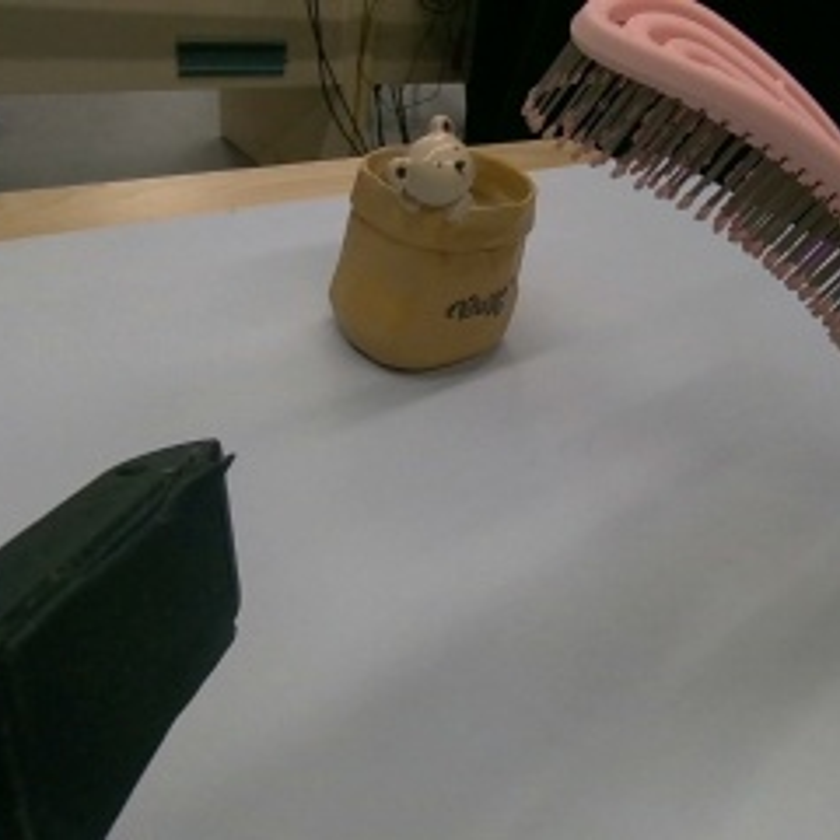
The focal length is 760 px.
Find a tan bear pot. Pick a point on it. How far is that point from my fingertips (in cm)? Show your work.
Where the fingertips would meet: at (587, 471), depth ≈ 11.4 cm
Tan bear pot: at (425, 267), depth ≈ 30.6 cm
Forward = object depth − fingertip depth = 30.6 − 11.4 = 19.2 cm
Right of the fingertips ≈ -4.9 cm
Down from the fingertips ≈ -6.9 cm
Total distance = √(forward² + right² + down²) = √(19.2² + (-4.9)² + (-6.9)²) = 21.0 cm
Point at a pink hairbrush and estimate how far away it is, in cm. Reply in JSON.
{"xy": [663, 96], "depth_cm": 15.5}
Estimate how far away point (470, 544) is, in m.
0.265
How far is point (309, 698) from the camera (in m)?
0.208
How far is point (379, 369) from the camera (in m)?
0.335
